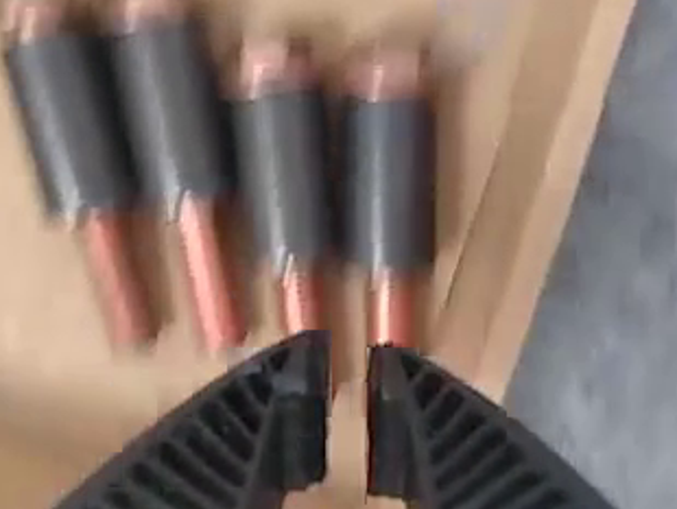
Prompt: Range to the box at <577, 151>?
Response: 15.3 cm

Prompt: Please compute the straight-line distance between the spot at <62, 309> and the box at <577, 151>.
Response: 10.3 cm

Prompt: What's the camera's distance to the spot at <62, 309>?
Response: 19.4 cm

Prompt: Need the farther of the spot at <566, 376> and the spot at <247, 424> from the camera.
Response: The spot at <566, 376>

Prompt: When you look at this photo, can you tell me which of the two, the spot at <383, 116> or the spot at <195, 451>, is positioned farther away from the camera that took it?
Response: The spot at <383, 116>

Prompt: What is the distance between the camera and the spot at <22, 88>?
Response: 17.5 cm

